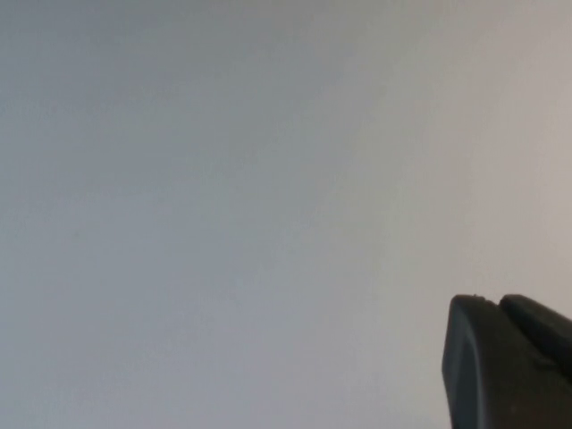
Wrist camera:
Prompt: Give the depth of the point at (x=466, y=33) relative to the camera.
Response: Approx. 24.3 inches.

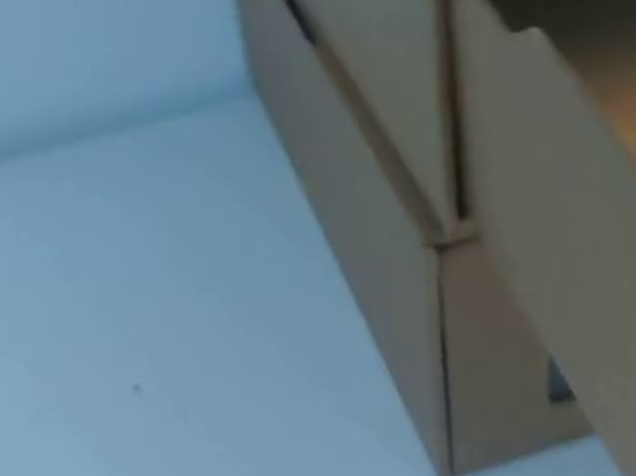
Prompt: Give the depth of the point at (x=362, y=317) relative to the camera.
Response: Approx. 24.1 inches.

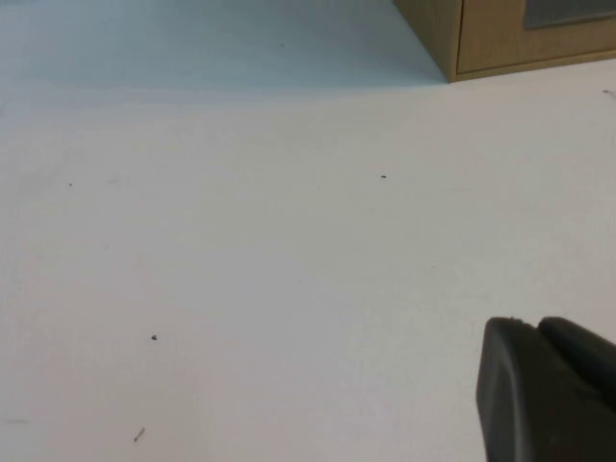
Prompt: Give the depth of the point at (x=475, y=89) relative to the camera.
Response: Approx. 16.8 inches.

